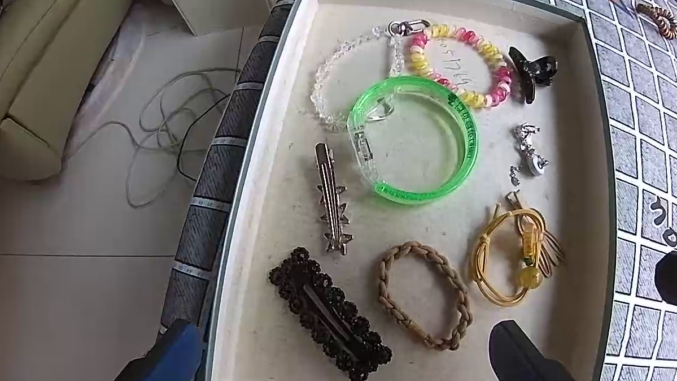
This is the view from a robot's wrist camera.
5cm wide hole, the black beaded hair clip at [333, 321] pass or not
yes
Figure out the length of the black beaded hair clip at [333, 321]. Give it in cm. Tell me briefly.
It's 8.0cm long.
